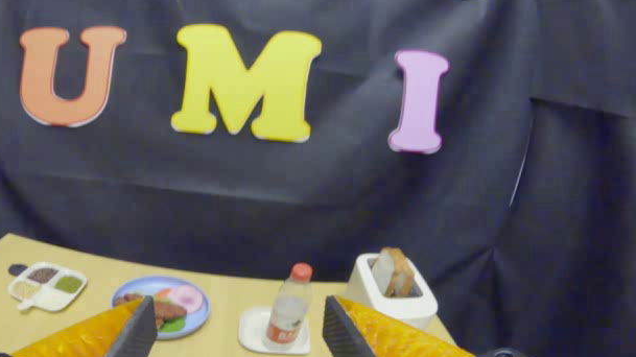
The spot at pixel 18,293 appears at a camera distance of 44.5 centimetres.
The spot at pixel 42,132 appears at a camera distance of 66.0 centimetres.
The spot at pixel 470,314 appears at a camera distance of 96.3 centimetres.
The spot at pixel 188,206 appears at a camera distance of 81.9 centimetres.
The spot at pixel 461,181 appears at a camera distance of 93.1 centimetres.
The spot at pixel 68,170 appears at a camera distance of 71.3 centimetres.
